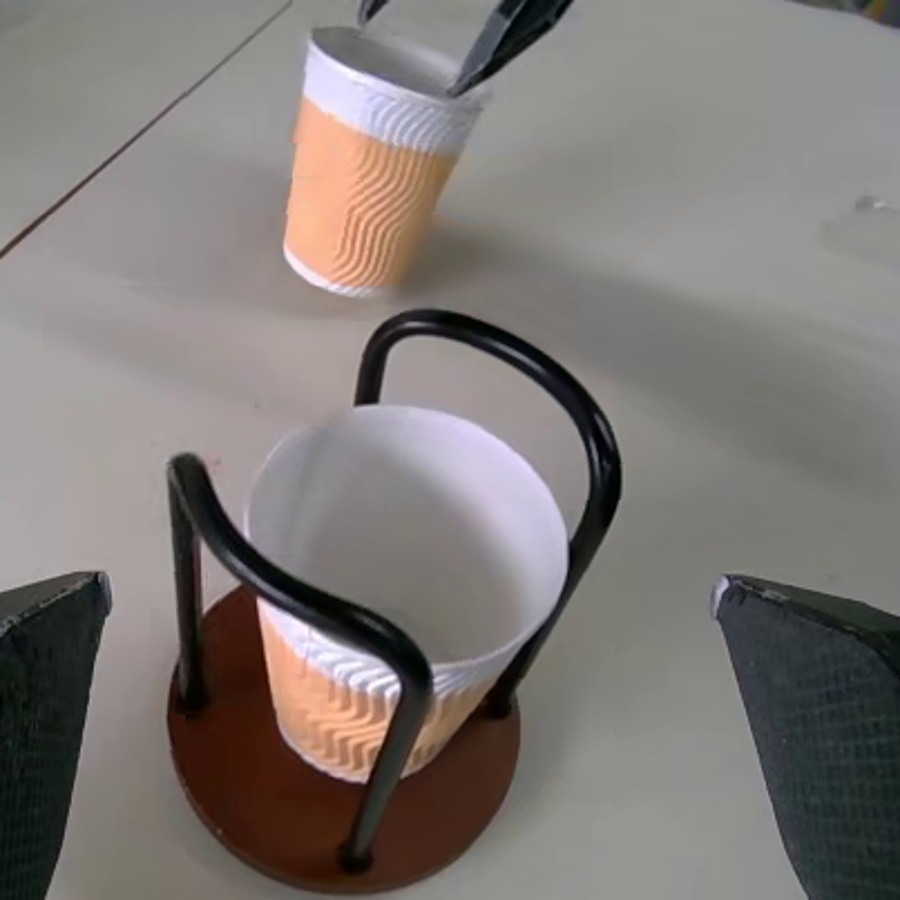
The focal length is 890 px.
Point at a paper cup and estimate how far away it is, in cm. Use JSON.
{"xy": [380, 135], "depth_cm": 31.2}
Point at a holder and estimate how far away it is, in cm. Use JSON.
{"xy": [316, 831], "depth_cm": 23.6}
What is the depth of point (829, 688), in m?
0.080
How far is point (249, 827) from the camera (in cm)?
23.5
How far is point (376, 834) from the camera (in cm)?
21.4
